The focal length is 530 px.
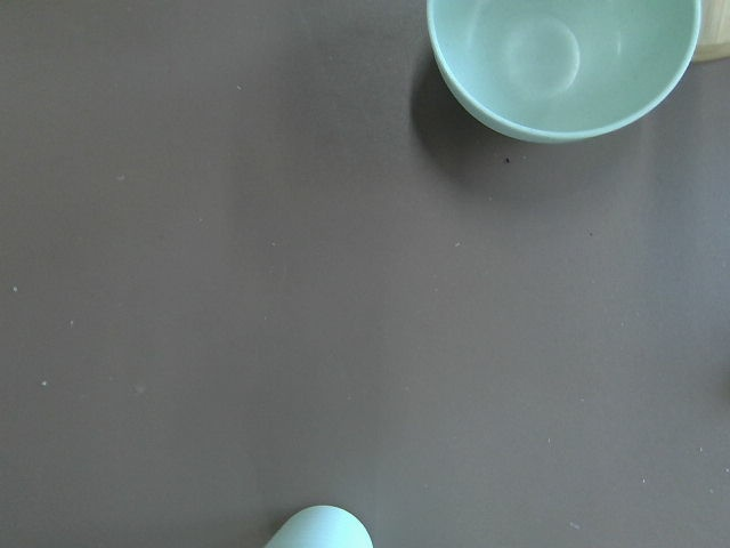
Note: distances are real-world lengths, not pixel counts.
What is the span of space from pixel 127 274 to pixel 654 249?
0.31 meters

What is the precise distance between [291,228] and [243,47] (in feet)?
0.38

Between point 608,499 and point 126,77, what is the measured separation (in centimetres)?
38.4

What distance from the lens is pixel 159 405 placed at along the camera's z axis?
0.32 meters

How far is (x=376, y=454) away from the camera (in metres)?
0.31

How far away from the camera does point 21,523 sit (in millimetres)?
315

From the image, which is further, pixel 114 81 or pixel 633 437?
pixel 114 81

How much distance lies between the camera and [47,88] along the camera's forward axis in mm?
330

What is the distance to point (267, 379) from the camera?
31.4 centimetres

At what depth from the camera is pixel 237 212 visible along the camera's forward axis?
320 mm

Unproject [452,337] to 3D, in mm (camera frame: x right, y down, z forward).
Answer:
(51, 38, 311)

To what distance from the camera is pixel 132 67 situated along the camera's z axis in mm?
328

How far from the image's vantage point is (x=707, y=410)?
30.2cm

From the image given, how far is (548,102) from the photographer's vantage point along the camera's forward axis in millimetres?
307

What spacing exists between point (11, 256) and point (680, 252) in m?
0.40

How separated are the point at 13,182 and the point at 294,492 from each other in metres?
0.26

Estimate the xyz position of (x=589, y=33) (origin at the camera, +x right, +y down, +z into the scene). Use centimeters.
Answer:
(12.8, -13.7, 30.3)

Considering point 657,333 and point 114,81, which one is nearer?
point 657,333

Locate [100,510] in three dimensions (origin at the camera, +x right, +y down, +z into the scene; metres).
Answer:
(-0.158, 0.142, 0.313)

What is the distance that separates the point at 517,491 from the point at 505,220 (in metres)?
0.16
